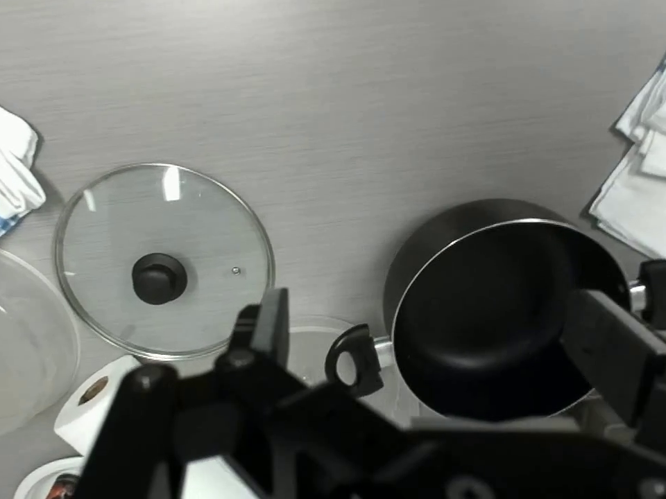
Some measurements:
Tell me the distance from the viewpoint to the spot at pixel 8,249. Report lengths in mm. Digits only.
574
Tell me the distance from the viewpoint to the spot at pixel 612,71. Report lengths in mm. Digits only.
524
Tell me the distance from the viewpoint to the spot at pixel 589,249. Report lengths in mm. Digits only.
514
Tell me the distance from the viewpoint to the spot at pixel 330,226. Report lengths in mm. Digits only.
576
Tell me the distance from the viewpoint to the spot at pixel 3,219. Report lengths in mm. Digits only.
536
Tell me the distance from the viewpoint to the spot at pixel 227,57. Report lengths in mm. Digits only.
508
